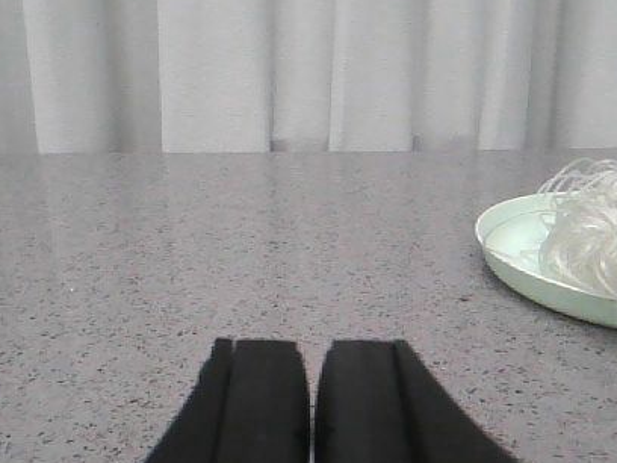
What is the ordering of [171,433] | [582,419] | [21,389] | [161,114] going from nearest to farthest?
[171,433] → [582,419] → [21,389] → [161,114]

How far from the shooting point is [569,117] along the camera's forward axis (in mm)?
729

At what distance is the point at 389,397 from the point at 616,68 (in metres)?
0.681

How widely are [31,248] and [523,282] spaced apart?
0.984 feet

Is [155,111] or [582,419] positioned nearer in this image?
[582,419]

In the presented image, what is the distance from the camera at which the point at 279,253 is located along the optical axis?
1.501 ft

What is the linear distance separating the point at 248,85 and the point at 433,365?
0.429 m

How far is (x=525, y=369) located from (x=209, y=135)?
0.452 meters

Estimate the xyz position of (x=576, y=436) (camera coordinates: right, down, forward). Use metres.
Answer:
(0.100, 0.076, 0.278)

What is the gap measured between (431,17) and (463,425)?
25.67 inches

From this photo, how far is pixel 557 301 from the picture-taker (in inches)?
14.55

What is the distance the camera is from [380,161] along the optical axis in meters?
0.678

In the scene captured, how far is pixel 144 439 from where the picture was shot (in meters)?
0.280

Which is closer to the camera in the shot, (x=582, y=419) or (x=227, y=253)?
(x=582, y=419)

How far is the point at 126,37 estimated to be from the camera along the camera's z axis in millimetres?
697

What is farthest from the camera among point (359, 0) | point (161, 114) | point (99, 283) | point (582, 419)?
point (161, 114)

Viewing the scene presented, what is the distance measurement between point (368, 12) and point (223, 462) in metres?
0.628

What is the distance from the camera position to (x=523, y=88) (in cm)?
70.4

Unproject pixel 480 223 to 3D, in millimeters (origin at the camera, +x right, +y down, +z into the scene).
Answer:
(103, -5, 443)

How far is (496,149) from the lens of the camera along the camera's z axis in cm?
71.5

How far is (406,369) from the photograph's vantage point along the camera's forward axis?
0.344ft

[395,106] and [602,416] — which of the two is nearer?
[602,416]

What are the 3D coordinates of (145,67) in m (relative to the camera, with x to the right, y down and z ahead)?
(-0.153, -0.155, 0.699)
